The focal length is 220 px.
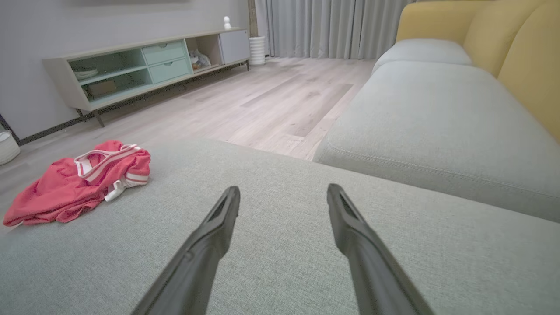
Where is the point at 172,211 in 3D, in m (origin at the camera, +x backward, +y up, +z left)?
(-0.323, -0.054, 0.162)

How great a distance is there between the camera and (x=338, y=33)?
3190mm

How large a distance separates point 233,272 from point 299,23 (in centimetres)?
402.4

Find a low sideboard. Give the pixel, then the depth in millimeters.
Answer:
[131,65], 1862 millimeters

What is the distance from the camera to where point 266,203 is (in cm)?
32.2

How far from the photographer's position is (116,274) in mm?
249

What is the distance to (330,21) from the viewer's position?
123.86 inches

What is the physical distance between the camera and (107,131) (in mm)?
1606

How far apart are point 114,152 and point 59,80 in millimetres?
1861

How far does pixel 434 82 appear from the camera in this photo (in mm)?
821

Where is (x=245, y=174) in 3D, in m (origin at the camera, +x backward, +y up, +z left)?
(-0.391, 0.001, 0.063)

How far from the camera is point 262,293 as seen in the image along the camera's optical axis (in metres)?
0.217

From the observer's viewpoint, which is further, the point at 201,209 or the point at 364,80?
the point at 364,80

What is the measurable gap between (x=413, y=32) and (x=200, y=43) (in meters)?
2.388

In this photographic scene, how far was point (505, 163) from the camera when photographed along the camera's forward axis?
418 millimetres

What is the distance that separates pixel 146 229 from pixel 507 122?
33.48 inches

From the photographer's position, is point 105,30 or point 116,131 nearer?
point 116,131

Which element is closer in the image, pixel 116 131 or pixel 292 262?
pixel 292 262
